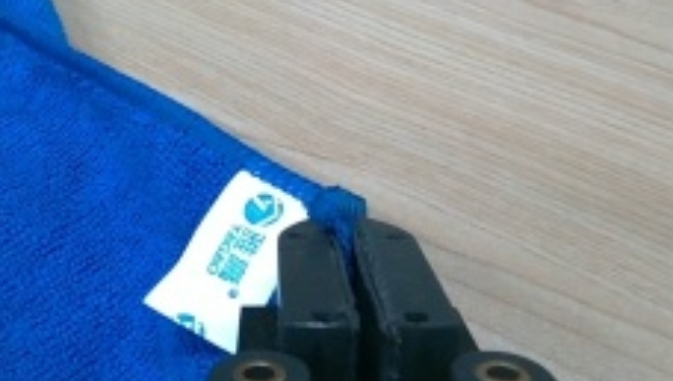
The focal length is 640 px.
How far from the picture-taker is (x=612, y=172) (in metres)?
0.17

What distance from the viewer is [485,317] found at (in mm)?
147

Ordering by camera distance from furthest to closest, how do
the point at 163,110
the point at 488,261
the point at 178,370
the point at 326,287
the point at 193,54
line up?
the point at 193,54 → the point at 163,110 → the point at 488,261 → the point at 178,370 → the point at 326,287

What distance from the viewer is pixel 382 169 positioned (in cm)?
17.6

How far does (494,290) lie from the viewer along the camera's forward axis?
15.2cm

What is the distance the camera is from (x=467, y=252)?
0.16m

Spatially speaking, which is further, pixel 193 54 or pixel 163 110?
pixel 193 54

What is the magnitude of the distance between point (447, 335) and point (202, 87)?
14.5 centimetres

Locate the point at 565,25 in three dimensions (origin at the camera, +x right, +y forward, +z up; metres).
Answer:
(0.071, 0.209, 0.051)

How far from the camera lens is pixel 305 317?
0.08 meters

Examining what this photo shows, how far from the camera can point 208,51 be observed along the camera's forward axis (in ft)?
0.69

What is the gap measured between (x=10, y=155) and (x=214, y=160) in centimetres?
6.2

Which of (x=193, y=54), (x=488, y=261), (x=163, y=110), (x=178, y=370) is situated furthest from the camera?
(x=193, y=54)

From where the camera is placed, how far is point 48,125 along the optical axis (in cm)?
18.6

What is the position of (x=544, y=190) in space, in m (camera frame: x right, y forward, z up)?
(0.053, 0.169, 0.000)

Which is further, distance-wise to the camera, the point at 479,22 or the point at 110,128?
the point at 479,22

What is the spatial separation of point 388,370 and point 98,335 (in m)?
0.09

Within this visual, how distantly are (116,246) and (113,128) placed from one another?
3.9 cm

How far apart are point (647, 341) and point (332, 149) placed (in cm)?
9.1

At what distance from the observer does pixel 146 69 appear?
208mm

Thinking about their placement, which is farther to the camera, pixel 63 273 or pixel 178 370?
pixel 63 273

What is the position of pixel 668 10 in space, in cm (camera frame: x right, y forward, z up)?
(10.2, 21.0, 5.5)

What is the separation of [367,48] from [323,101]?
2.7cm
